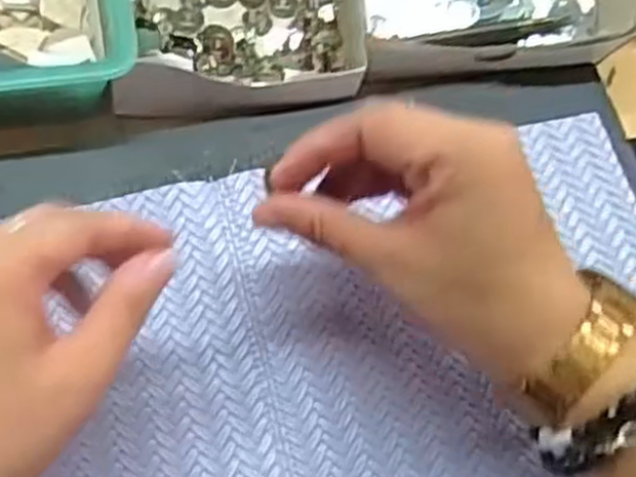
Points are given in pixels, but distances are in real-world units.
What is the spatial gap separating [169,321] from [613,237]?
8.51 inches

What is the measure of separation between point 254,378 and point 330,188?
88 mm

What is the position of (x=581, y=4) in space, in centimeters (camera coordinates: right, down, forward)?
(13.6, -12.1, 46.1)

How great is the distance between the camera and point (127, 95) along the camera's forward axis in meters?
0.405

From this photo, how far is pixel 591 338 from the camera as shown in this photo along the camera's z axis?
28.6 centimetres

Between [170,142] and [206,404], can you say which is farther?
[170,142]

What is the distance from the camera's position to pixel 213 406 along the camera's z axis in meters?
0.323

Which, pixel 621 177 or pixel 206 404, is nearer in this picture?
pixel 206 404

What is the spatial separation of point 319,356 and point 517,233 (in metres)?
0.104

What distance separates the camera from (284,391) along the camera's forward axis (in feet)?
1.085

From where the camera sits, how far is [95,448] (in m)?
0.303

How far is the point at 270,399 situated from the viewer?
0.328m

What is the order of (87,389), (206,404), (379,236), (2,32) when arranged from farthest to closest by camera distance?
(2,32)
(206,404)
(379,236)
(87,389)

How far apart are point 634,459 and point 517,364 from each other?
0.162ft

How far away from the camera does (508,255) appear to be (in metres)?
0.281

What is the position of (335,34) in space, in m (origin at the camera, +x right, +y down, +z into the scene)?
(0.007, -0.110, 0.446)

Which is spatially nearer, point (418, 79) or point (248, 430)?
point (248, 430)

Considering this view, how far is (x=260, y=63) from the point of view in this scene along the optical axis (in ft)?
1.408

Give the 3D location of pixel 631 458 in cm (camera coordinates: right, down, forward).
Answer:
(10.7, 7.7, 27.6)

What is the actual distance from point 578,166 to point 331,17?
155 mm

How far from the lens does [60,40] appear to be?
0.388 metres

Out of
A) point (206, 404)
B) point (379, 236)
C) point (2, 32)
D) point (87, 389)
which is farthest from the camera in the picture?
point (2, 32)

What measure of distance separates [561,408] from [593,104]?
0.206 metres
